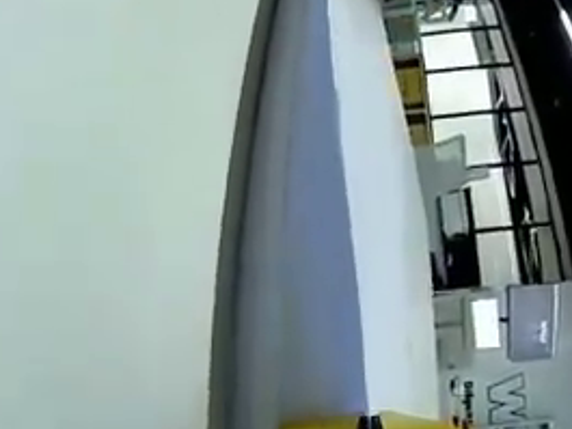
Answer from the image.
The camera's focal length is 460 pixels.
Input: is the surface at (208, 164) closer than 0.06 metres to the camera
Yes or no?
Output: no
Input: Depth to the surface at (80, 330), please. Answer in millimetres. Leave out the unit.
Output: 68
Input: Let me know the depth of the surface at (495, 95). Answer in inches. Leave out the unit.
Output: 203
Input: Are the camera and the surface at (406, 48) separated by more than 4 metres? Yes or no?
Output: yes
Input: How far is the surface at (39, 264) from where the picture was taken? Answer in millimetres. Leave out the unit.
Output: 62
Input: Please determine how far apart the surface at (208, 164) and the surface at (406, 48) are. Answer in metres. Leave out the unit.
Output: 6.19
